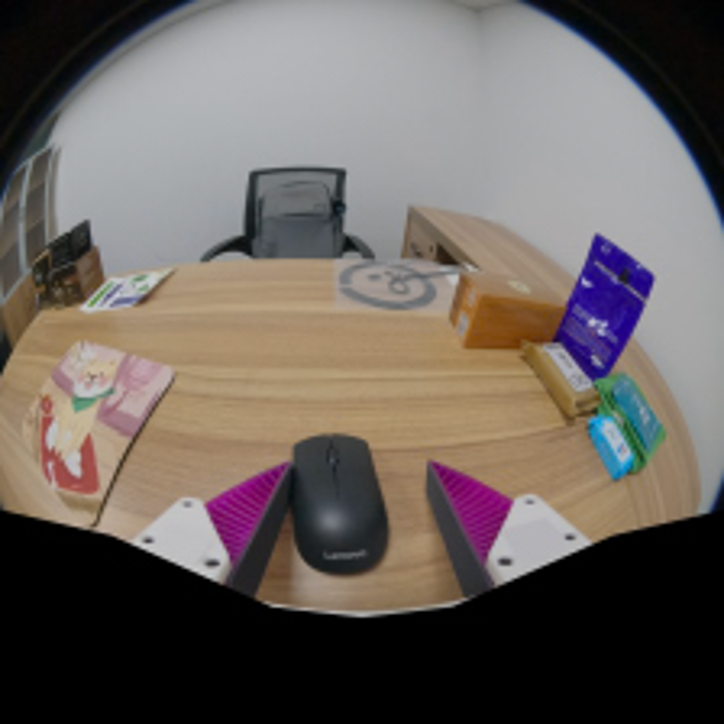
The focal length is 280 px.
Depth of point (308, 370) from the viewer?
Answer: 281 millimeters
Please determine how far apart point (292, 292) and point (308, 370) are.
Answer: 163 millimeters
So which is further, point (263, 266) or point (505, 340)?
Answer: point (263, 266)
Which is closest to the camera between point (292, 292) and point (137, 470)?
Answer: point (137, 470)
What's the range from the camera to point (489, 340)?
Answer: 332 millimeters
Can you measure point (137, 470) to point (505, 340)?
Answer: 429 millimeters
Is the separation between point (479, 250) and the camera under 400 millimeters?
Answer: nope
